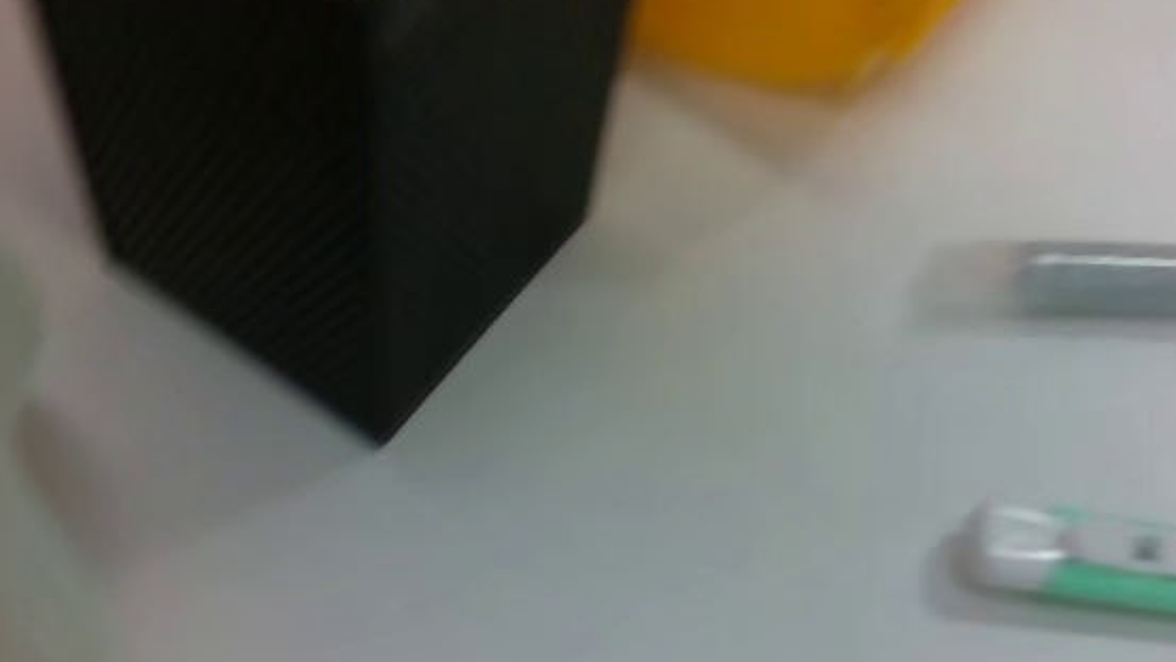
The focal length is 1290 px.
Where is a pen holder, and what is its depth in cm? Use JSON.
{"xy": [368, 141], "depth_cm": 17.7}
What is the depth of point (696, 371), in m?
0.270
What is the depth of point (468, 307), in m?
0.248
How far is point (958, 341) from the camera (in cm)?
27.9
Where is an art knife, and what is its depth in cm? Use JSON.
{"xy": [1102, 567], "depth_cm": 24.6}
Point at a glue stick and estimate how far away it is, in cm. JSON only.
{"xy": [1138, 279], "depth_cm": 28.1}
